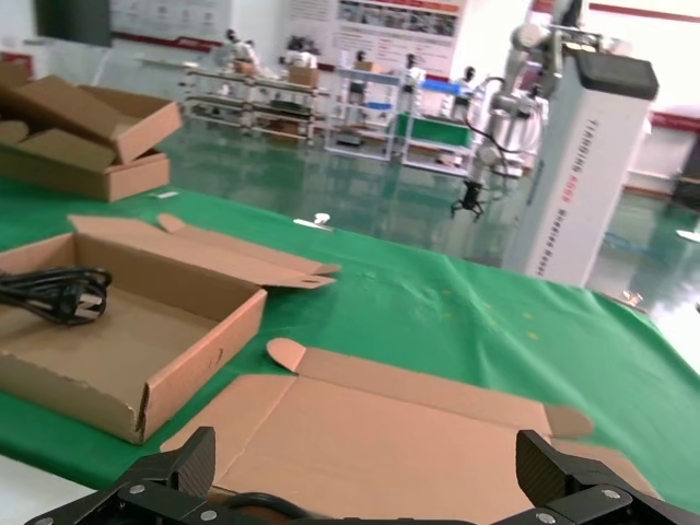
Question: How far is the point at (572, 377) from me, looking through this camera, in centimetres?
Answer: 45.6 cm.

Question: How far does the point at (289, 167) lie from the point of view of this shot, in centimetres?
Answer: 369.0 cm.

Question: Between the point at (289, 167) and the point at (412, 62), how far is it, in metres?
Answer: 2.064 m.

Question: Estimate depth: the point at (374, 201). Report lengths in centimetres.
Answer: 320.0 cm.

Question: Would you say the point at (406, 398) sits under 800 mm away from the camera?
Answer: Yes.

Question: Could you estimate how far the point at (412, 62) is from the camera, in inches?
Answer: 183.3 in.

